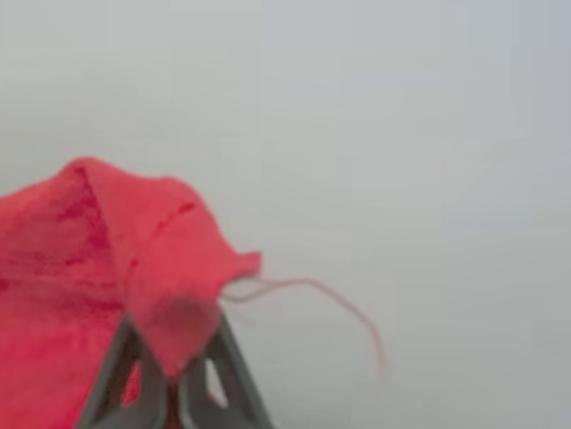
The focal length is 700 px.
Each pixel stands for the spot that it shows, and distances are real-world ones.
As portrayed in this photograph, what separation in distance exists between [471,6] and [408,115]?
7.7cm

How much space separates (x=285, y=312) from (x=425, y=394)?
133 mm

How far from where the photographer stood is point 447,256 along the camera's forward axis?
0.532 m

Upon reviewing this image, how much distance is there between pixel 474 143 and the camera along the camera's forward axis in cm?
49.2

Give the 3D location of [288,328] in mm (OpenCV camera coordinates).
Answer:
(1, 98, 602)

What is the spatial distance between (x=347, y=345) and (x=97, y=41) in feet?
1.057

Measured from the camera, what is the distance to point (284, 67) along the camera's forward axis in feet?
1.668

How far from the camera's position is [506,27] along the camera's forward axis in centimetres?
45.8

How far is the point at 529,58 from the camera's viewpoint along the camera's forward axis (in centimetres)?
46.1

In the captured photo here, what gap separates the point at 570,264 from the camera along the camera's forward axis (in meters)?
0.507

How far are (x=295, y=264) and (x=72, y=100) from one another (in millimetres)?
233

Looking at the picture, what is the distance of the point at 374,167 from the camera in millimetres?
519

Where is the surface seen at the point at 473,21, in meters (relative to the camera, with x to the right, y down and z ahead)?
(0.112, -0.118, 0.461)

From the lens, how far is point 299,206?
550 mm

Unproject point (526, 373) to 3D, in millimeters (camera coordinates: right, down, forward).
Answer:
(181, 121, 552)

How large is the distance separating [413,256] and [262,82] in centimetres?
17.1

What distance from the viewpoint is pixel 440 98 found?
487mm

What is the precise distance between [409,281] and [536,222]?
0.325ft
